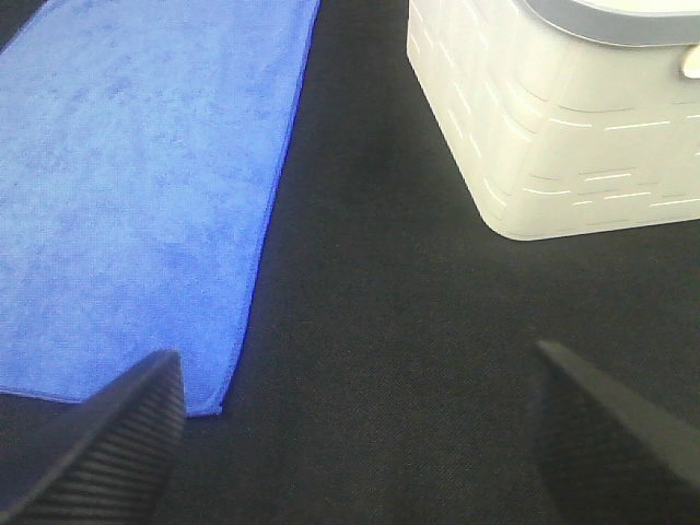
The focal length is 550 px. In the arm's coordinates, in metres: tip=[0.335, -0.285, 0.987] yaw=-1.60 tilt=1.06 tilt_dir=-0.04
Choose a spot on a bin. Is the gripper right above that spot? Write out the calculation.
Bin: at (546, 119)
Spot straight below the gripper: below the image
Offset right in the image ≈ 0.125 m
Offset up in the image ≈ 0.219 m
Image right, in the arm's axes = (cos(yaw), sin(yaw)) = (cos(-1.60), sin(-1.60)) = (-0.029, -1.000)
Image up, in the arm's axes = (-sin(yaw), cos(yaw)) = (1.000, -0.029)
Move = offset right × image right + offset up × image up = 0.125 × (-0.029, -1.000) + 0.219 × (1.000, -0.029) = (0.215, -0.131) m
Goal = tip + move = (0.335, -0.285) + (0.215, -0.131) = (0.550, -0.416) m
Length of the move = √(0.215² + (-0.131)²) = 0.252 m
Lined up (within 0.02 m)? 0.252 ≥ 0.02, so no
